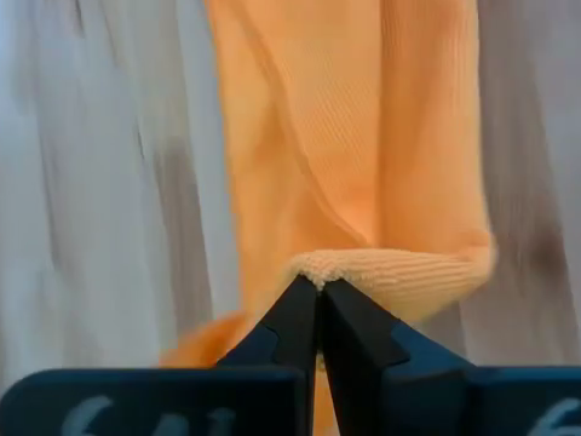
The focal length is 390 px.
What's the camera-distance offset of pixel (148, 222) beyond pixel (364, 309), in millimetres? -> about 162 mm
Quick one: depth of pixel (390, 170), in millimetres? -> about 181 mm
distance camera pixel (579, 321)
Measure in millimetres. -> about 163 mm
